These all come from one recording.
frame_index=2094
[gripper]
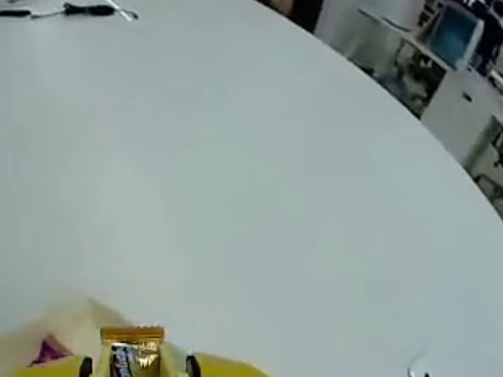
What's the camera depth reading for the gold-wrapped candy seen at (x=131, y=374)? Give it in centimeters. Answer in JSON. {"answer_cm": 10.9}
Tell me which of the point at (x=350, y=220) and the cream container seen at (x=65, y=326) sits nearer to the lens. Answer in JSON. {"answer": "cream container seen at (x=65, y=326)"}
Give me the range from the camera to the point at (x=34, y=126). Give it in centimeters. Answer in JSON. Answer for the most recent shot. {"answer_cm": 42.9}
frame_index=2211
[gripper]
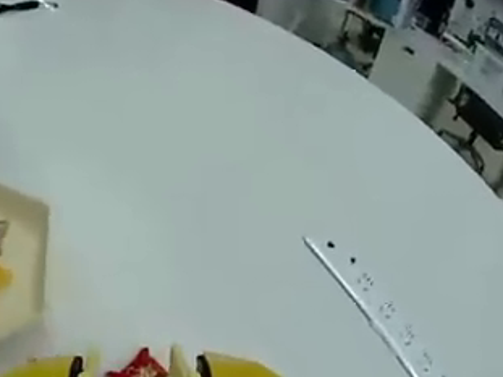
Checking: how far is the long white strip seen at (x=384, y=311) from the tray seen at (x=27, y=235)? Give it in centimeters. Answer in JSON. {"answer_cm": 39.8}
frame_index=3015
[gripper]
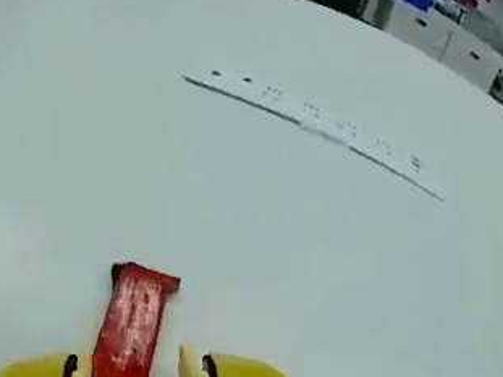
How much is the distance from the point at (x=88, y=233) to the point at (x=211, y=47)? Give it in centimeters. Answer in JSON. {"answer_cm": 31.1}
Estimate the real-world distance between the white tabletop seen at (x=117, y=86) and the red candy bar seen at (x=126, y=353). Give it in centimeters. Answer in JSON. {"answer_cm": 25.3}
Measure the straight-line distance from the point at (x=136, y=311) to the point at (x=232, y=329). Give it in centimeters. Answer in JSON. {"answer_cm": 5.2}
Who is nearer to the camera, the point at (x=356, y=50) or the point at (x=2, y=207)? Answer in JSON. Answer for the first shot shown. {"answer": "point at (x=2, y=207)"}
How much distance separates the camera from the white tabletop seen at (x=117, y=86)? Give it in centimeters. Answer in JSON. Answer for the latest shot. {"answer_cm": 30.1}
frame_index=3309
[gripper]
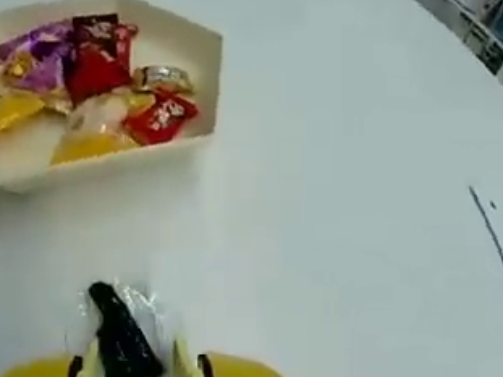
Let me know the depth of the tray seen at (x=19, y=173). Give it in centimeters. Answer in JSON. {"answer_cm": 12.7}
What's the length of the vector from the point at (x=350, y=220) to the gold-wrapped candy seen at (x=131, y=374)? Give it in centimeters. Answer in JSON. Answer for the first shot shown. {"answer_cm": 44.1}
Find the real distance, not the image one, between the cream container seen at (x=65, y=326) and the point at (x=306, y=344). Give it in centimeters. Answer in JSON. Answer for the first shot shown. {"answer_cm": 25.0}
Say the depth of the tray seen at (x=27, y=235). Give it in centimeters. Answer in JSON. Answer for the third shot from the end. {"answer_cm": 28.3}
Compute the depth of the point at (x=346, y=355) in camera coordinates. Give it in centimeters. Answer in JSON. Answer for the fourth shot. {"answer_cm": 16.5}
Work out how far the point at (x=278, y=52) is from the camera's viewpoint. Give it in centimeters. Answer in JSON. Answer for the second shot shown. {"answer_cm": 84.1}
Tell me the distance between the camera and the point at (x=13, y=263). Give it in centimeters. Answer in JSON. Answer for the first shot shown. {"answer_cm": 28.7}
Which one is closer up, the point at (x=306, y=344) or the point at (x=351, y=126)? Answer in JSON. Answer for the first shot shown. {"answer": "point at (x=306, y=344)"}
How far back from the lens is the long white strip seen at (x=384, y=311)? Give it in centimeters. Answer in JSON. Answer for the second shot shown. {"answer_cm": 36.1}
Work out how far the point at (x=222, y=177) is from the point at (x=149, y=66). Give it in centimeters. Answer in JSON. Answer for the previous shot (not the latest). {"answer_cm": 17.6}
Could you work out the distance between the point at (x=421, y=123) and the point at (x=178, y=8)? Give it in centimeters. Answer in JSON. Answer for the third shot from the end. {"answer_cm": 77.8}
